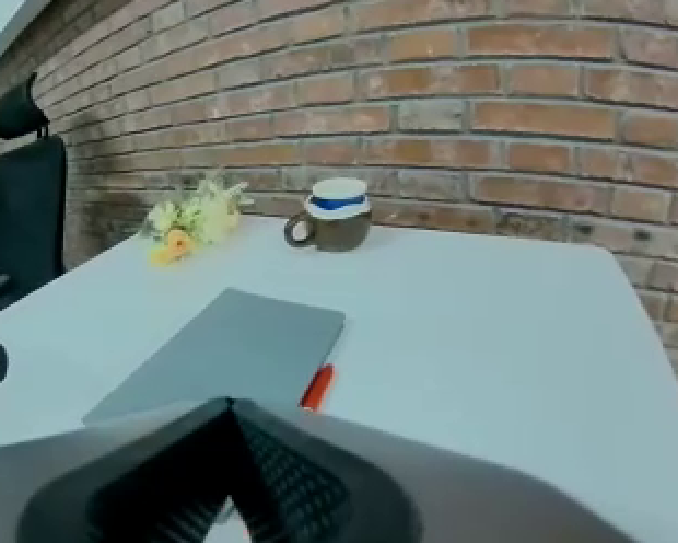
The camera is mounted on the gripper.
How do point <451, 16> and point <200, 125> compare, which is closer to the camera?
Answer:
point <451, 16>
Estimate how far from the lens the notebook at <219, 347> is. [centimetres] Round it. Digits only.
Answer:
31
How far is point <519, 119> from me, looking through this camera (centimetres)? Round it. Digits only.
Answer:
50
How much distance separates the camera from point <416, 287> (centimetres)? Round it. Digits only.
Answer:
40
